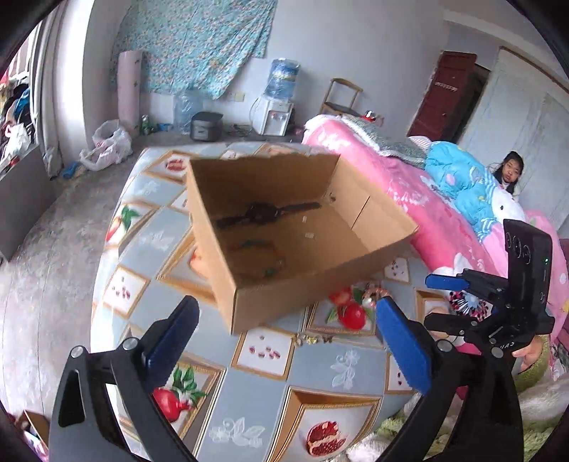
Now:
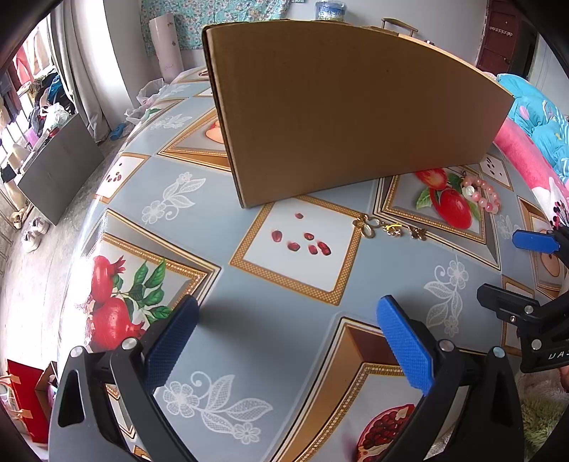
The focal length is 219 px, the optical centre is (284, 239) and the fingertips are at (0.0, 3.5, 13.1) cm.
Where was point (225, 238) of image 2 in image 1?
[225, 352]
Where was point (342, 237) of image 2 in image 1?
[285, 347]
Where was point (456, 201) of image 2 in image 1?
[356, 311]
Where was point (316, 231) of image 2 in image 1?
[271, 345]
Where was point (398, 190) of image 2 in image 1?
[316, 313]
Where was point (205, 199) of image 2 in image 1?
[205, 326]
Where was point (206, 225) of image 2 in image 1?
[211, 344]
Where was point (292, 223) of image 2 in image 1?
[259, 342]
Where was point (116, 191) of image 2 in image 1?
[130, 309]
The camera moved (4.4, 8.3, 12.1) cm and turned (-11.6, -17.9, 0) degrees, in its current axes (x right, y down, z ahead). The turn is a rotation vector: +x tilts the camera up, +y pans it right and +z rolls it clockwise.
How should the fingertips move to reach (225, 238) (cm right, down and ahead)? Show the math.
Same point in image 1: (225, 352)
Lens distortion: too large to triangulate
Depth by eye: about 13.6 cm
Right of the camera = (x - centre x) * depth / focal length = (225 - 284) * 13.6 / 219 = -3.7 cm
Down from the camera = (y - centre y) * depth / focal length = (238 - 239) * 13.6 / 219 = -0.1 cm
Offset = (right, down, depth) - fingertips = (-3.7, -0.1, 13.6) - (0.0, 3.5, 13.1) = (-3.7, -3.6, 0.5) cm
Between the fingers? no
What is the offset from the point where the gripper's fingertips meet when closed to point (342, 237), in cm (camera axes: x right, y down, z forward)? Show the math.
Same point in image 1: (285, 347)
Lens distortion: too large to triangulate
Depth by eye: about 13.5 cm
Right of the camera = (x - centre x) * depth / focal length = (342 - 284) * 13.5 / 219 = 3.6 cm
Down from the camera = (y - centre y) * depth / focal length = (237 - 239) * 13.5 / 219 = -0.1 cm
Offset = (right, down, depth) - fingertips = (3.6, -0.1, 13.5) - (0.0, 3.5, 13.1) = (3.6, -3.6, 0.4) cm
Between the fingers? no
